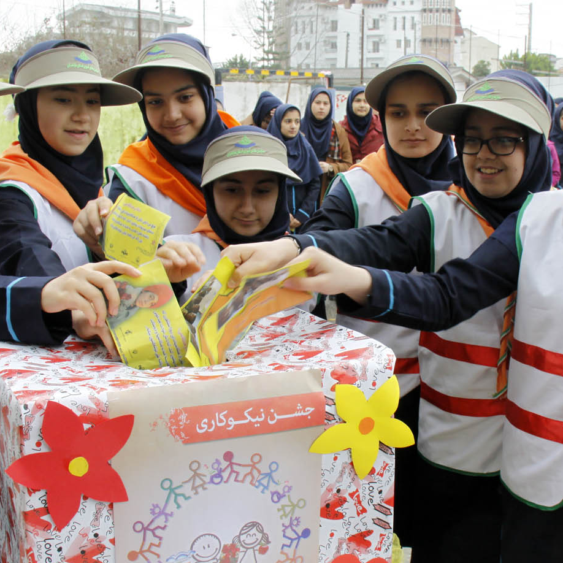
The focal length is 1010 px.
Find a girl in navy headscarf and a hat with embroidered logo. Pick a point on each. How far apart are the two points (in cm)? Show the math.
Girl in navy headscarf: pixel (166, 135), depth ≈ 214.5 cm
Hat with embroidered logo: pixel (68, 71), depth ≈ 185.4 cm
Difference across the image ≈ 14.0 cm
Depth difference = 214.5 - 185.4 = 29.1 cm
Total distance = √(difference across the image² + depth difference²) = √(14.0² + 29.1²) = 32.3 cm
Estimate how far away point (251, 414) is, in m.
1.228
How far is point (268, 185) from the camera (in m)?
1.958
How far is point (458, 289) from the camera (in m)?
1.587
